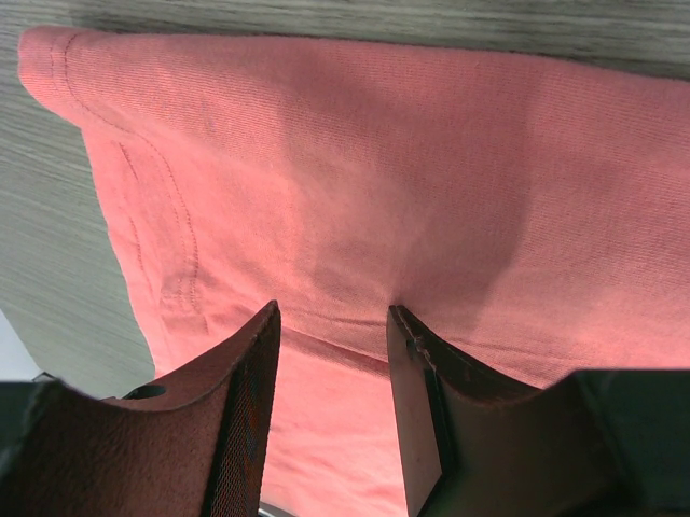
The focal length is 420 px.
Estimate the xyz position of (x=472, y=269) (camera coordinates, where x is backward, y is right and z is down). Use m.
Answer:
(-0.126, 0.038, 0.003)

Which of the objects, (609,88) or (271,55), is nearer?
(609,88)

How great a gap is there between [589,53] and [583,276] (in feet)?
0.180

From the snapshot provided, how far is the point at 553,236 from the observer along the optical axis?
0.109 metres

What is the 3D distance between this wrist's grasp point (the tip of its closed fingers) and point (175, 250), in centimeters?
9.0

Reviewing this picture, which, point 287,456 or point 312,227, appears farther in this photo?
point 287,456

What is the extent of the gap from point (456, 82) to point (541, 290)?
6.2cm

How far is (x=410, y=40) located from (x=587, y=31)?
4.1 cm

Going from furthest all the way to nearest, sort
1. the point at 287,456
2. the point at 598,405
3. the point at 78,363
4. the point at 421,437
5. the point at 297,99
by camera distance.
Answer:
1. the point at 78,363
2. the point at 287,456
3. the point at 297,99
4. the point at 421,437
5. the point at 598,405

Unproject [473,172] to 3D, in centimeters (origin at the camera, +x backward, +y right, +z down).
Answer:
(-10.8, 3.3, -2.2)

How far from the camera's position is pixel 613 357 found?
0.127 meters

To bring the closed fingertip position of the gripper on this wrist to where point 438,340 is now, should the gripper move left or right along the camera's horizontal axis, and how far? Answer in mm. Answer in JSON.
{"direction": "right", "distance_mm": 26}

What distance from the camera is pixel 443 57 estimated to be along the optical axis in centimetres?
10.2

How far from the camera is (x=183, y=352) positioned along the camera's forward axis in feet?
0.786

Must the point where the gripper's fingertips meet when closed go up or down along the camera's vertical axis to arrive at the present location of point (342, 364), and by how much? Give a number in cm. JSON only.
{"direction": "down", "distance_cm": 2.7}

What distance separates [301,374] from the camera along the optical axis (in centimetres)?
20.5

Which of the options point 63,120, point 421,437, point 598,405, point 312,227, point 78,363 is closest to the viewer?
point 598,405

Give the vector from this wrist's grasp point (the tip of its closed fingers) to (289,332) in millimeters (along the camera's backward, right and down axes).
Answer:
(-40, -22, 14)

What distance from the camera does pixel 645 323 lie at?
11.4 centimetres

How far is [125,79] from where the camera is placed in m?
0.126

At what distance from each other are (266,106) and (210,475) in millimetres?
90

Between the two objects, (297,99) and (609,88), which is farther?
(297,99)

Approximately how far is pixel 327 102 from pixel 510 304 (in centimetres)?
7.9

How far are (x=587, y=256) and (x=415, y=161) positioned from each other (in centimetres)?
5.1

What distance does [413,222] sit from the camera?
126 millimetres

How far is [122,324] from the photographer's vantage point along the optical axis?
28.3cm

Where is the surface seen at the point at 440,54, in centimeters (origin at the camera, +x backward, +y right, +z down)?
(-10.2, 2.3, -5.0)
